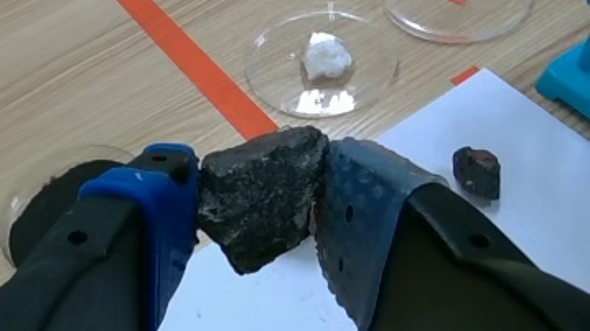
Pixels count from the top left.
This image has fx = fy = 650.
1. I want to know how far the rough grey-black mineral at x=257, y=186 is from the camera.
5 in.
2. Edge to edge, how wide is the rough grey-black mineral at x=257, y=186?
1 in.
